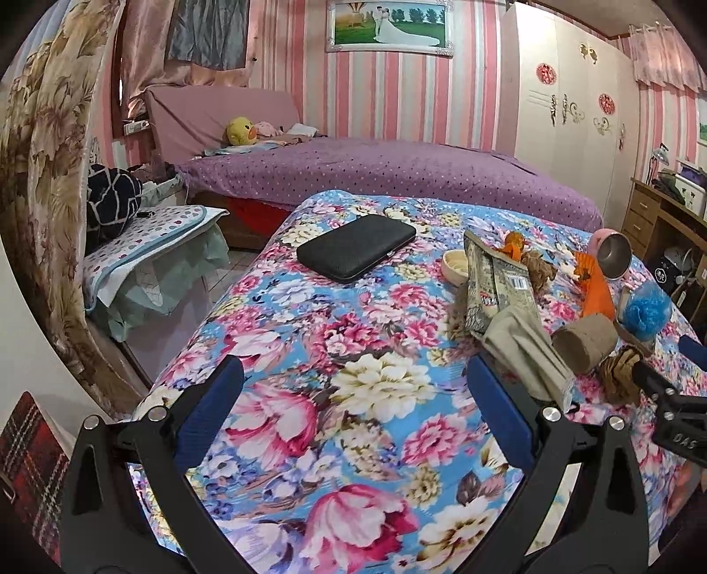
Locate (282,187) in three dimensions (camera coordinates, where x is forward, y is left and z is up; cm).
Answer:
(107.0, 29.4, 39.2)

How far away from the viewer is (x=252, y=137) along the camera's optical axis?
162.0 centimetres

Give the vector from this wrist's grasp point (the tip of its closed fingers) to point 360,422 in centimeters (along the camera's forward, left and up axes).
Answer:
(1.3, -0.4, -4.7)

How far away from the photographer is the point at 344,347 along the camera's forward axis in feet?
0.65

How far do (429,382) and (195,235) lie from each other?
57.9 cm

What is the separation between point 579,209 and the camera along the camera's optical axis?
2.695 ft

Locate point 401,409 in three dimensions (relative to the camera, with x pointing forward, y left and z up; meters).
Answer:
(0.148, -0.028, -0.076)

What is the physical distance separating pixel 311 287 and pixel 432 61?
3.01 metres

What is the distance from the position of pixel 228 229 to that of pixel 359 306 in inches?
47.24

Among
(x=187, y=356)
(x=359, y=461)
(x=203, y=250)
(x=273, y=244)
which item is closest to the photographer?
(x=359, y=461)

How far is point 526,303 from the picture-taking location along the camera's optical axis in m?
0.23

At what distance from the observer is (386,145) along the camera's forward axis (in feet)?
5.49

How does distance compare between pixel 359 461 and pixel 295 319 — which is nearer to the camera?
pixel 359 461

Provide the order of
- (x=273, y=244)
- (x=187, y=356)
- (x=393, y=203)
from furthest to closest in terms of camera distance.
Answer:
(x=393, y=203) → (x=273, y=244) → (x=187, y=356)

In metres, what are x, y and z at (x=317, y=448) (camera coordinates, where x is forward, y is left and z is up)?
(0.132, 0.020, -0.094)

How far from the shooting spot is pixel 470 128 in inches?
92.83

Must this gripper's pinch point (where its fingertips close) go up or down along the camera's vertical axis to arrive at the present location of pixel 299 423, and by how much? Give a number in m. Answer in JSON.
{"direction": "down", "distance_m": 0.048}

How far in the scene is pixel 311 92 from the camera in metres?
2.47

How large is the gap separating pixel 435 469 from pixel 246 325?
0.578 ft

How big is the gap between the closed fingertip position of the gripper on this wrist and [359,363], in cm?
6.0

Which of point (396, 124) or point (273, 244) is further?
point (396, 124)

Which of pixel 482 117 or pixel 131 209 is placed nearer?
pixel 131 209

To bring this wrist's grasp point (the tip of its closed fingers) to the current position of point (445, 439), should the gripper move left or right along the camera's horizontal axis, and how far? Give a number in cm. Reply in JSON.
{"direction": "right", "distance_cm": 5.5}

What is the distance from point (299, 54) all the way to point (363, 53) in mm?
722

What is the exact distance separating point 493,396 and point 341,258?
0.742 feet

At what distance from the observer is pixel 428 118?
7.928 feet

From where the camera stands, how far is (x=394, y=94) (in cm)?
234.1
